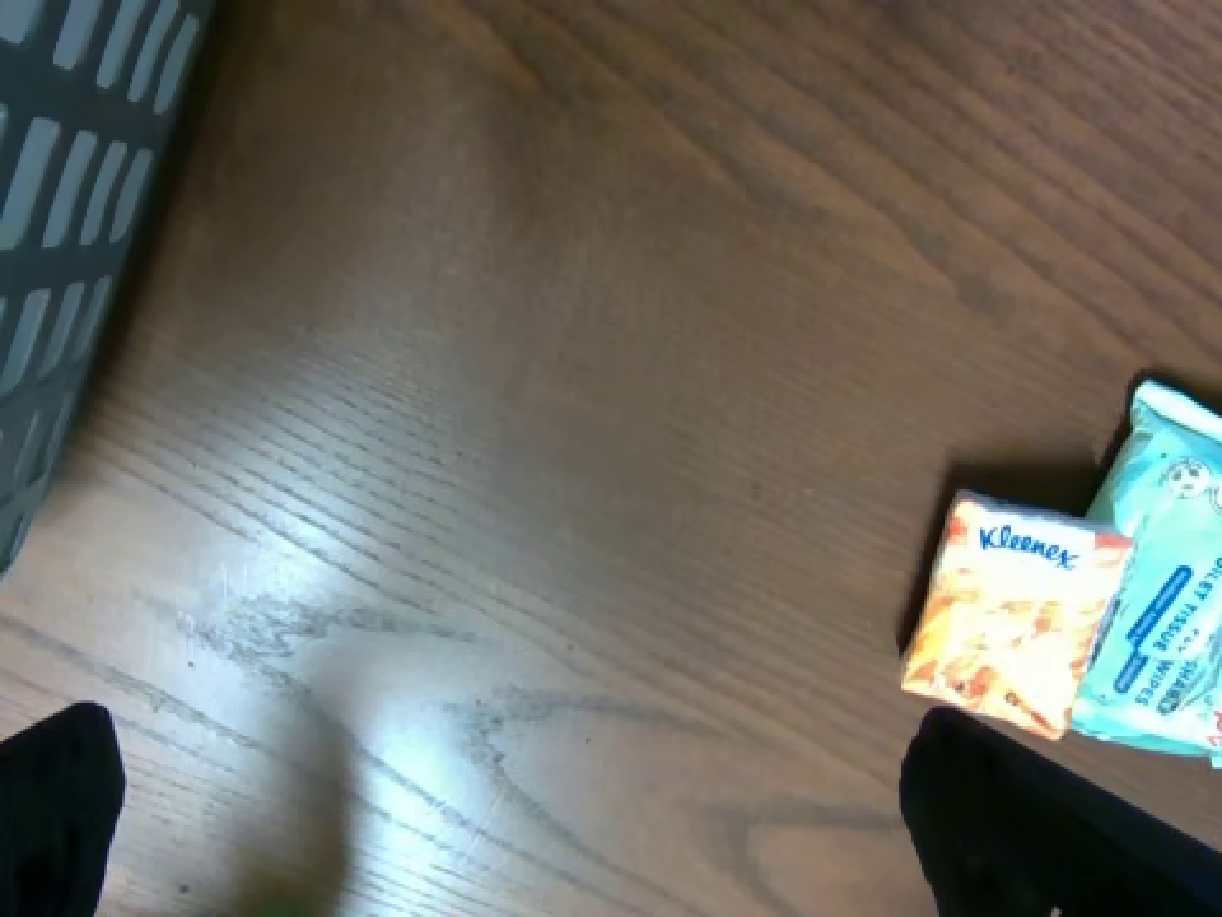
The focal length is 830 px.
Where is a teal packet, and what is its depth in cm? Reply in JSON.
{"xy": [1205, 495], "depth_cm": 28.2}
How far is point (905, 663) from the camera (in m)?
0.321
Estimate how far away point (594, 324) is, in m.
0.287
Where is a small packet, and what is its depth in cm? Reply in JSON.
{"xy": [1029, 564], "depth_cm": 28.1}
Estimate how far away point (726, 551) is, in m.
0.307
